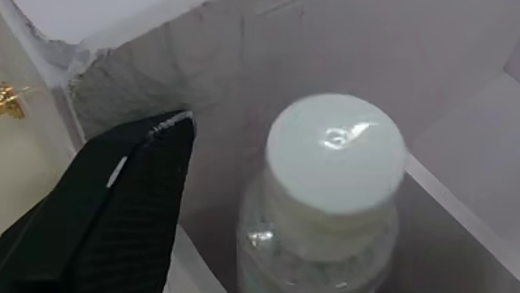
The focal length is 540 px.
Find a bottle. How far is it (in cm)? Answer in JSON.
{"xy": [317, 218], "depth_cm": 8.3}
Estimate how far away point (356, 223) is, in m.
0.084
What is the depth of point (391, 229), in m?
0.097
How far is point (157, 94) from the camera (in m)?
0.097
